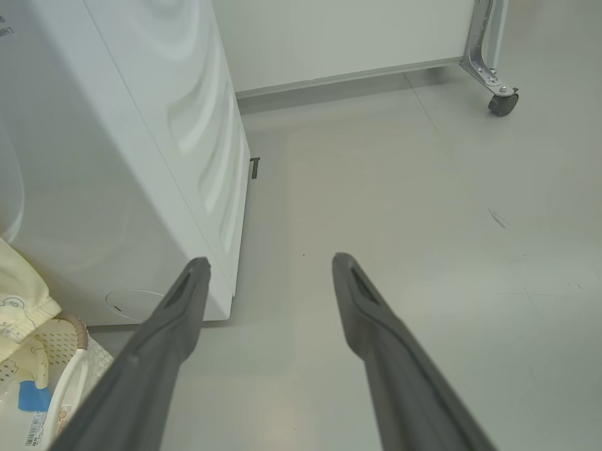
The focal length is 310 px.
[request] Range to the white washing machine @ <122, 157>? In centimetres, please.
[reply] About 23.2 cm from the camera.
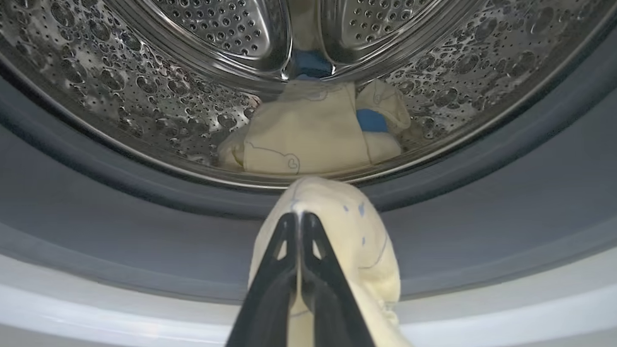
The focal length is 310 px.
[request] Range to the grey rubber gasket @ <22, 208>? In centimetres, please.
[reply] About 12.7 cm from the camera.
